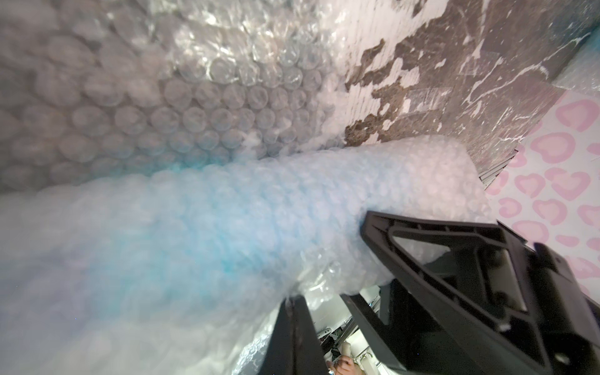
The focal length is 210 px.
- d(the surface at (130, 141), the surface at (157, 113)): 0.015 meters.
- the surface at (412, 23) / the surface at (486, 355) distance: 0.153 meters.
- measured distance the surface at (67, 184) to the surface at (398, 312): 0.182 meters.
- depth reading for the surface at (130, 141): 0.081 meters.
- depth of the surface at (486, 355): 0.082 meters.
